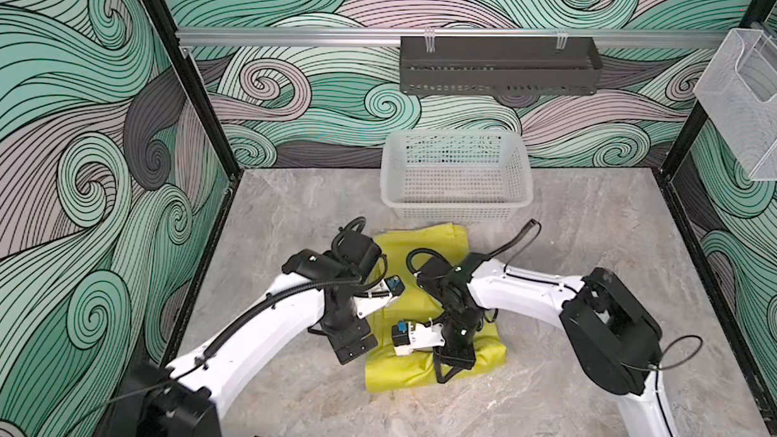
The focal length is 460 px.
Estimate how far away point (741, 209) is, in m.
1.006
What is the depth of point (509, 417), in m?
0.835
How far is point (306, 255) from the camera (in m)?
0.605
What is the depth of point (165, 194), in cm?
97.0
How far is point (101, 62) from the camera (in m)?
0.784
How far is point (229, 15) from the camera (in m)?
0.958
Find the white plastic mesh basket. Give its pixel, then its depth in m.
(481, 173), 1.215 m
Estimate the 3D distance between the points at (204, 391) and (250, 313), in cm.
9.5
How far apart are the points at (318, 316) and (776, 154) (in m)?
0.795
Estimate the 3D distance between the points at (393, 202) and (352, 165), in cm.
27.3
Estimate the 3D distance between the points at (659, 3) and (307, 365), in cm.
101.2
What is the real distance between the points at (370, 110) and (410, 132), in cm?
11.8
